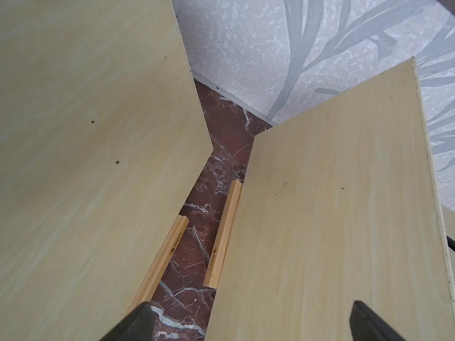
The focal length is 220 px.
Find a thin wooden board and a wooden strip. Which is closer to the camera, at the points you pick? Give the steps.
Thin wooden board: at (337, 233), depth ≈ 24.4 cm
Wooden strip: at (217, 258), depth ≈ 37.3 cm
Depths: 24.4 < 37.3
Answer: thin wooden board
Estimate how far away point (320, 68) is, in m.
0.469
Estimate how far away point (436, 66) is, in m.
0.396
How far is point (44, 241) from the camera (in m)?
0.180
